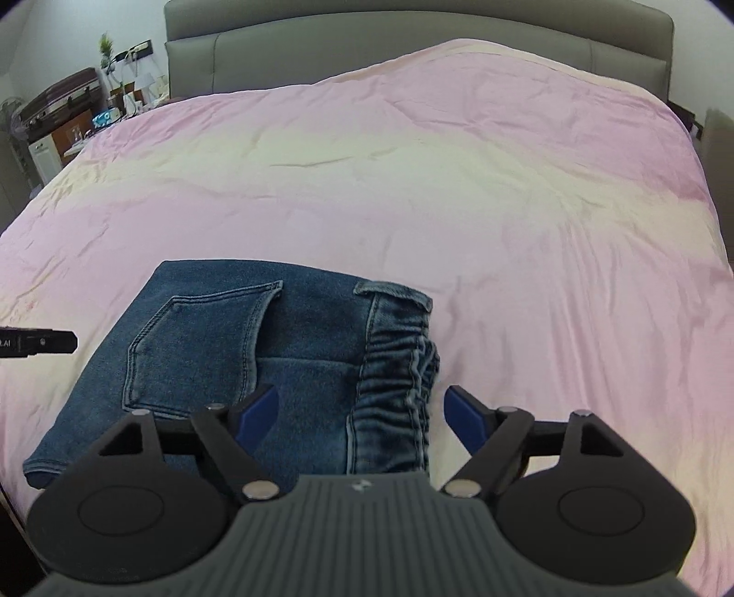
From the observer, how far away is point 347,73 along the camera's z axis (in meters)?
0.823

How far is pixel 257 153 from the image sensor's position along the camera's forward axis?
0.534 meters

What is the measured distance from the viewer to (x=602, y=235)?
0.379 meters

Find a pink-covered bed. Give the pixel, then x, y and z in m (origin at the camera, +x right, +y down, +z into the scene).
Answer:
(413, 183), at (0.071, -0.172, 0.447)

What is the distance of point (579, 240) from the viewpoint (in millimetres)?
374

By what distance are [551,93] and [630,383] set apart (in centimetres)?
65.4

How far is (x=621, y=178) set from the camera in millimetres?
462

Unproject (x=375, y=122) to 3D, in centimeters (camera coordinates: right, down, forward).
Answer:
(2.6, -34.5, 56.8)

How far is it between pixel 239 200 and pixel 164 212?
14.1 centimetres

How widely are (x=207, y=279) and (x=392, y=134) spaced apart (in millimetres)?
414

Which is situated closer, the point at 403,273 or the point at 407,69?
the point at 403,273

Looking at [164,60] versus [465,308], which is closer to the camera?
[465,308]

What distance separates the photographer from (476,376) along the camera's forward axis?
0.283m

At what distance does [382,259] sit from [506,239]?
15.6 centimetres

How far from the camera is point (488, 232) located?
38.6cm

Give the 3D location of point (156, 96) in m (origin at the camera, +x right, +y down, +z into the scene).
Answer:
(-1.027, -1.053, 1.214)

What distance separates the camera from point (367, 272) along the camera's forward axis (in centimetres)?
35.6

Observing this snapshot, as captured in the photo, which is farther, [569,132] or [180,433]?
[569,132]
